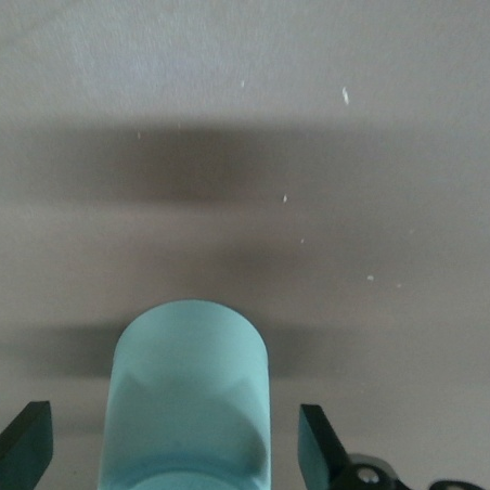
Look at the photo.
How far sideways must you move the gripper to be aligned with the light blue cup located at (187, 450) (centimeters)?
0.4 right
